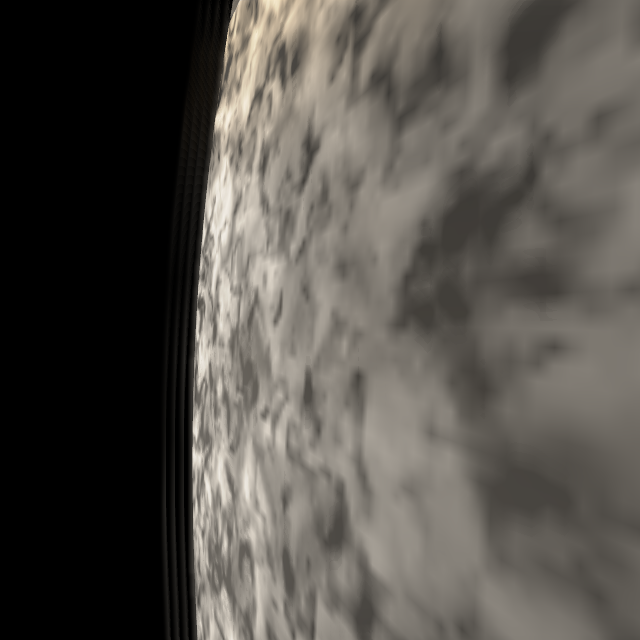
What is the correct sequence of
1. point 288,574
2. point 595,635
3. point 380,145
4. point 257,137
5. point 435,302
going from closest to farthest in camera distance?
1. point 595,635
2. point 435,302
3. point 380,145
4. point 288,574
5. point 257,137

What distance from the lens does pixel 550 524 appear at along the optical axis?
0.102m

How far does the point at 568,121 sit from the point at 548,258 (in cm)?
3.0

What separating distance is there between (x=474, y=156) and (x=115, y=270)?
0.107m

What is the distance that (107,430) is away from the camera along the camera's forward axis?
0.124 m

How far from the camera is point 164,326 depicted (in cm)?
2.9

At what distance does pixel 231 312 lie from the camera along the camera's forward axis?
1.169 feet

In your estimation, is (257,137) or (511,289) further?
(257,137)

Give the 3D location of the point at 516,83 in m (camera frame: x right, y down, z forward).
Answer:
(0.049, -0.060, 0.117)

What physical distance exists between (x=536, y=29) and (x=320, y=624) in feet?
0.732

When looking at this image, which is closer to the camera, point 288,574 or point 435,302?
point 435,302

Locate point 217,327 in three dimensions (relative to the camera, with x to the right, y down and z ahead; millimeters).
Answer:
(-87, 6, 395)

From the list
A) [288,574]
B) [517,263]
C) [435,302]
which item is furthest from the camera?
[288,574]

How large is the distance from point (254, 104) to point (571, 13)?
26.1 centimetres

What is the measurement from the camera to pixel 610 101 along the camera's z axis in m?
0.094

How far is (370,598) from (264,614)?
125 mm

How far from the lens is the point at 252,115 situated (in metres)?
0.332

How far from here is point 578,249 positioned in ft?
0.325

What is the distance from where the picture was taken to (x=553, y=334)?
0.104 metres

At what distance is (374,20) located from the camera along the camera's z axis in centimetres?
18.2

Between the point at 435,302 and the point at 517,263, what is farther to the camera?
the point at 435,302

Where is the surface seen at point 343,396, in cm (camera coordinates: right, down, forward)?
(1.0, 3.1, 18.9)

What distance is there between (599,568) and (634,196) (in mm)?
73
